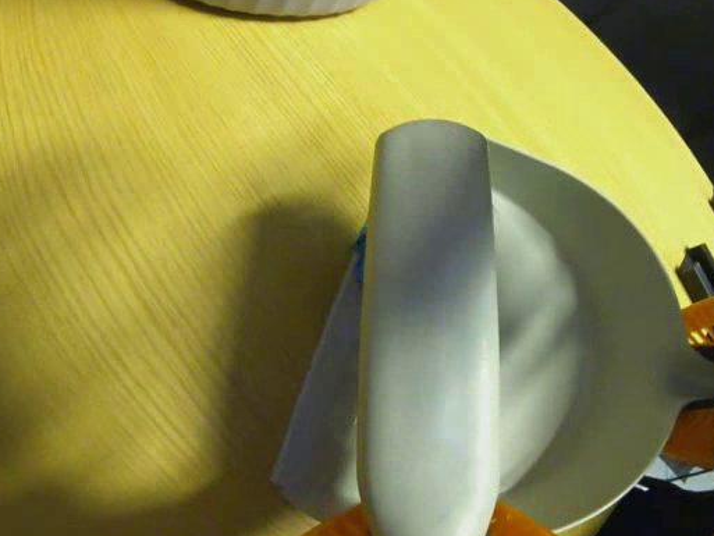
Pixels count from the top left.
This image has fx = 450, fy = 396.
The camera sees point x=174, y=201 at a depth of 0.176 m.
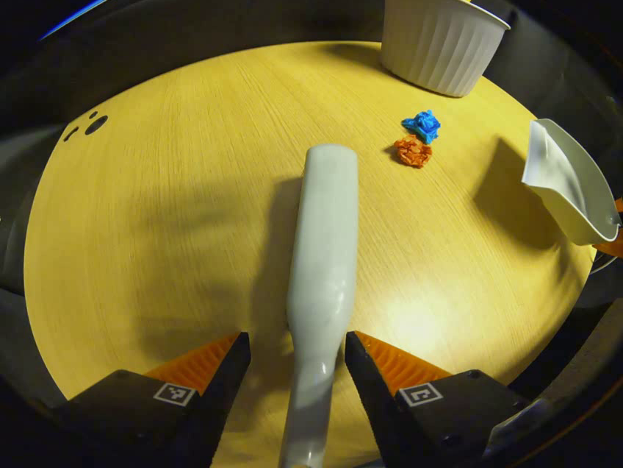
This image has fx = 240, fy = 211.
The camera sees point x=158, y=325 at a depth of 0.142 m.
